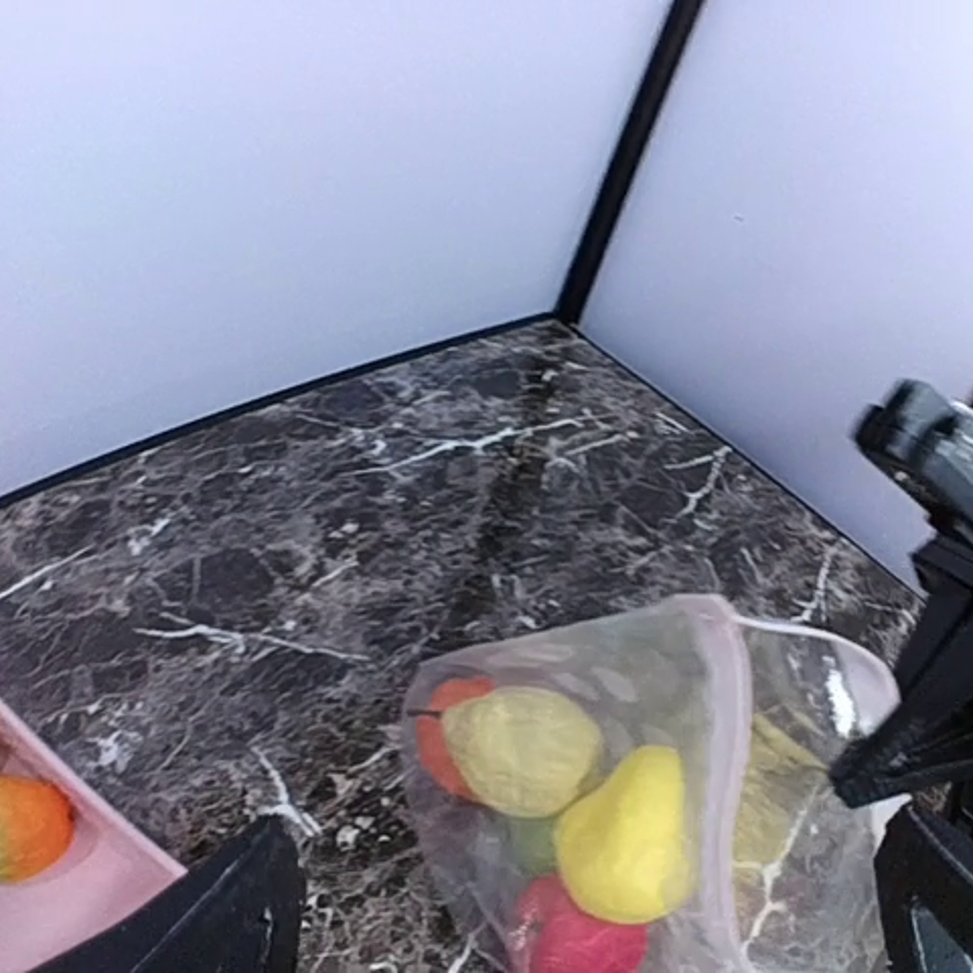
(1) Which way should I jog the tool to line it up with the pink basket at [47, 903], left or right?
A: left
B: right
Solution: A
(2) Is the green-and-orange fruit at [11, 826] left or right of the gripper, and by how much?
A: right 298 mm
B: left 298 mm
Solution: B
(3) My fingers vs the yellow fruit at [619, 840]: how far apart, left to right?
Solution: Right 16 mm.
(4) how far do the fingers have to go forward to get to the green-and-orange fruit at [11, 826]
A: 92 mm
B: 45 mm
Solution: A
(5) How much reach is still needed along the approach axis to get level with the yellow fruit at [619, 840]?
A: 74 mm
B: 39 mm
C: 21 mm
D: 138 mm
Solution: D
(6) I'd like to know the vertical offset, gripper frame, from my fingers' line to the pink basket.
A: up 231 mm
B: down 231 mm
Solution: B
